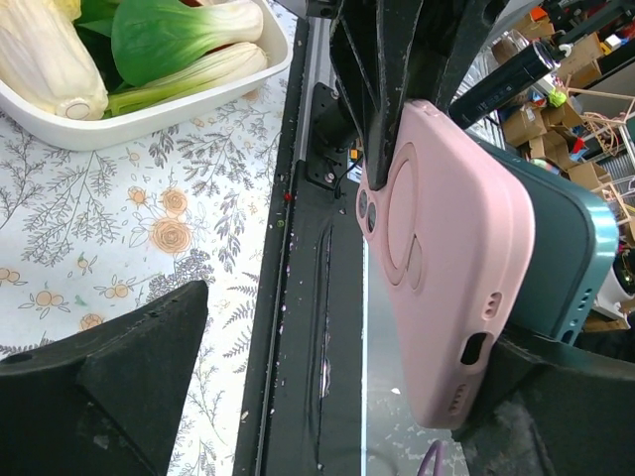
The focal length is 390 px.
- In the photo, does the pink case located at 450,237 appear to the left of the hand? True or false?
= false
